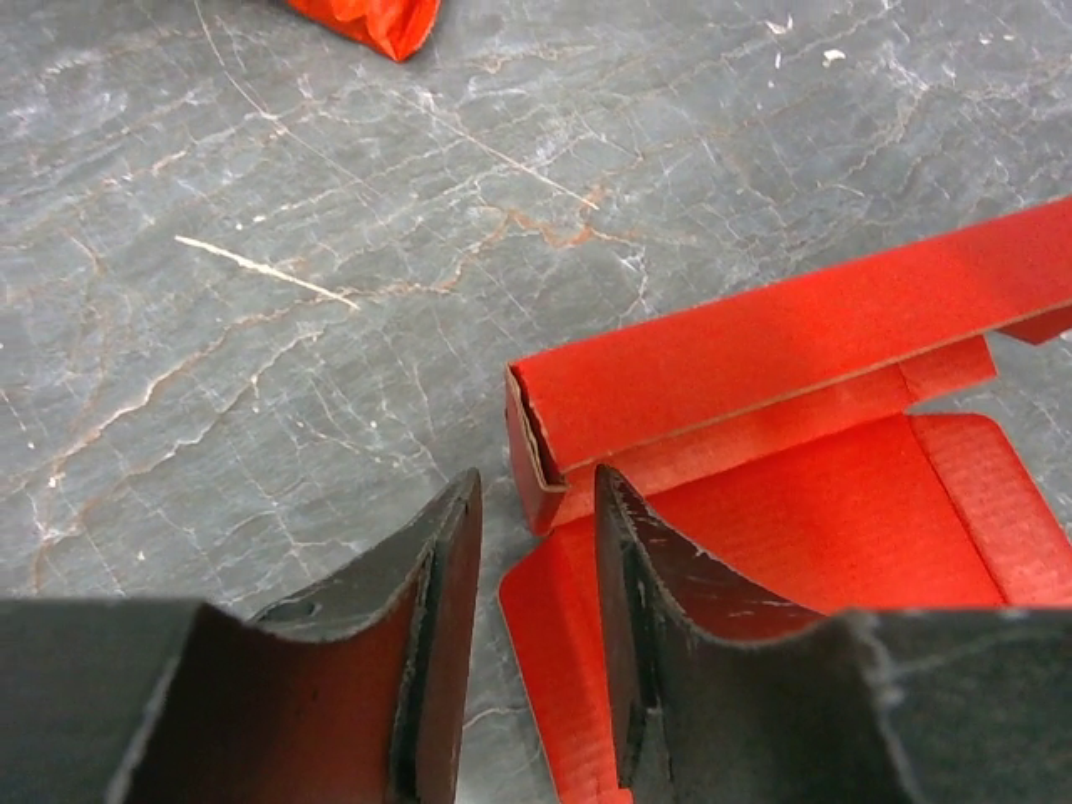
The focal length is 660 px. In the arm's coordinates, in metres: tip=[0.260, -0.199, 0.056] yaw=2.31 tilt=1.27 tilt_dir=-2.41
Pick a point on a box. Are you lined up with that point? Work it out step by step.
Box: at (876, 478)
Going straight down, the gripper lands at: (535, 489)
Offset right in the picture ≈ 0.103 m
Offset up in the picture ≈ 0.015 m
Picture right, in the arm's axes = (cos(yaw), sin(yaw)) = (cos(2.31), sin(2.31)) = (-0.674, 0.739)
Picture up, in the arm's axes = (-sin(yaw), cos(yaw)) = (-0.739, -0.674)
Move = offset right * picture right + offset up * picture up = 0.103 * (-0.674, 0.739) + 0.015 * (-0.739, -0.674) = (-0.081, 0.066) m
Goal = tip + move = (0.260, -0.199) + (-0.081, 0.066) = (0.179, -0.133) m
Length of the move = sqrt((-0.081)^2 + 0.066^2) = 0.104 m
Lined up (within 0.02 m)? 0.104 >= 0.02, so no
